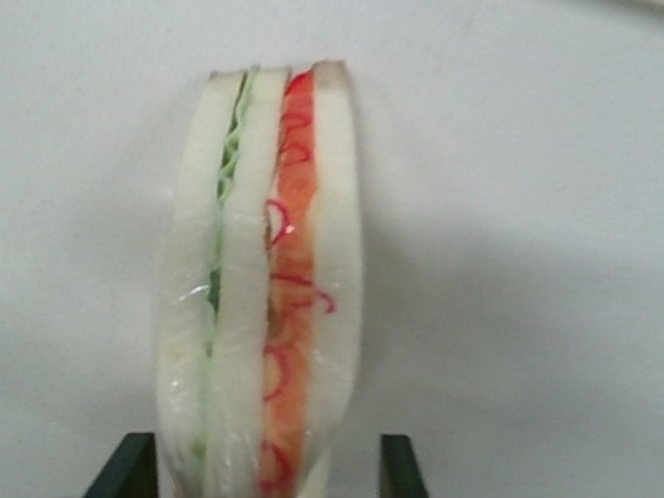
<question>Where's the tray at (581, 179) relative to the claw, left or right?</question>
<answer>Right.</answer>
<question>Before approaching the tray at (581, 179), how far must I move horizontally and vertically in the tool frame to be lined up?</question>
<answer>Right 0.103 m, up 0.068 m.</answer>
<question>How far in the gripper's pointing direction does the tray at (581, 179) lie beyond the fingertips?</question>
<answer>0.070 m.</answer>
